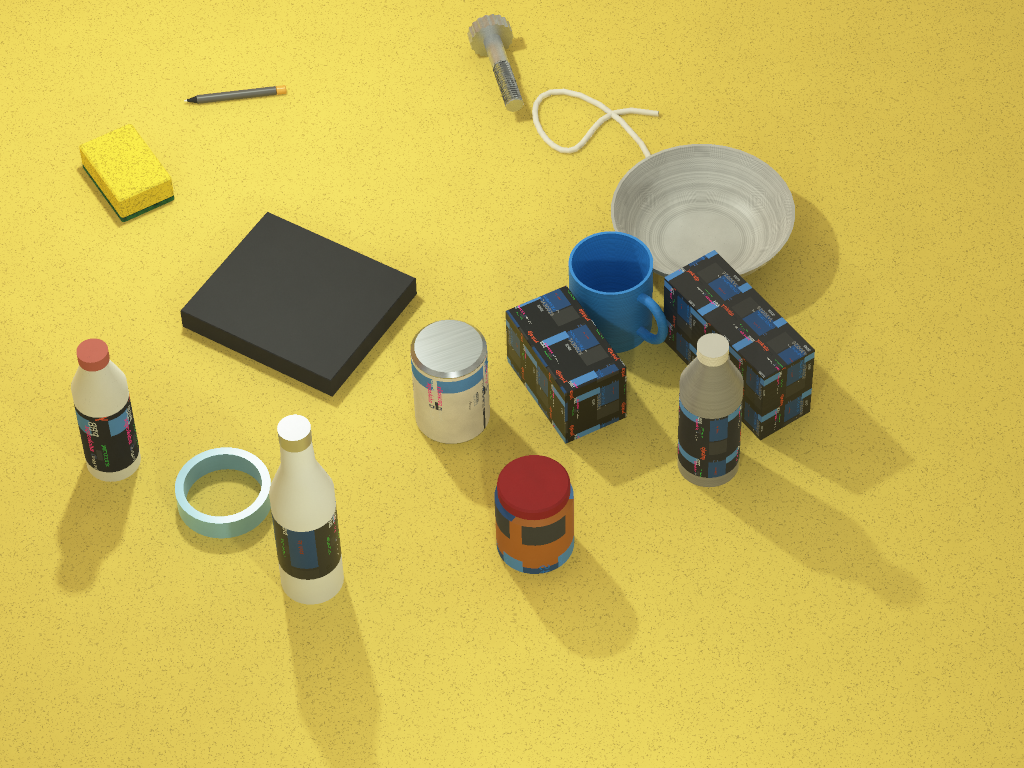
> Between the bowl near (x=705, y=207) and the box near (x=299, y=303), how far is it in m? Round it. Leave out the unit.
0.4
> Between the point at (x=705, y=312) and the point at (x=738, y=589), how far is it in m? Round it. Leave out the unit.
0.3
> Between the point at (x=810, y=132) and the point at (x=736, y=422), how far is it in m? Round it. Leave out the unit.
0.5
> Between the point at (x=979, y=337) and the point at (x=99, y=374), how far is it in m? Round it. Leave out the unit.
0.9
> How much distance separates the camera from the box near (x=299, y=303) in m? Round it. Leave out the unit.
3.2
> Give me the range from the camera to the bowl near (x=705, y=207). Answer in m. Round it. Leave out the unit.
3.3
> How far from the camera would you say the point at (x=738, y=589) is in m? Round it. Leave out the unit.
3.0
